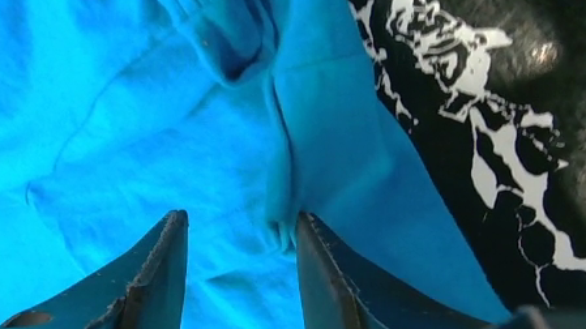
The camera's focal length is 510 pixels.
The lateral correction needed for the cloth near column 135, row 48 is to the left.
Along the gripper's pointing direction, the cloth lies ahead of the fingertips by 5.8 cm.
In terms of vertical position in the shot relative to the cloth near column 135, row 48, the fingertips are further down.
